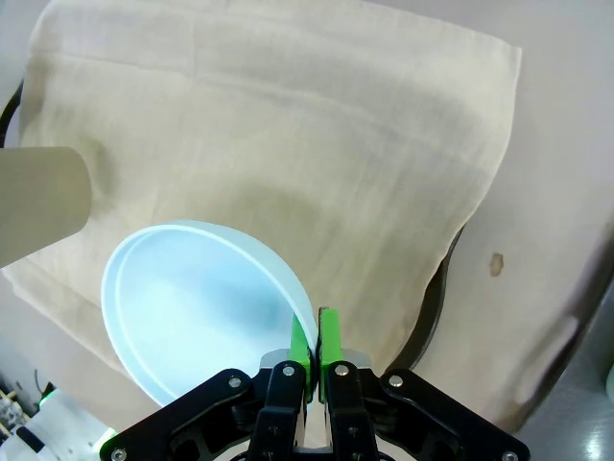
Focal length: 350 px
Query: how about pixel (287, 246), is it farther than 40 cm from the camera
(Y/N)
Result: N.
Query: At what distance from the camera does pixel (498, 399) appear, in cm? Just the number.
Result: 23.3
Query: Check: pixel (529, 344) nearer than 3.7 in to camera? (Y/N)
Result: N.
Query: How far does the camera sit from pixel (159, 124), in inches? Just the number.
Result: 9.0
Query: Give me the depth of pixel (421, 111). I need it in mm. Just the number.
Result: 183
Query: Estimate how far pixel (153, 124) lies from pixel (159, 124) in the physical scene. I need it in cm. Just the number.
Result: 0.5
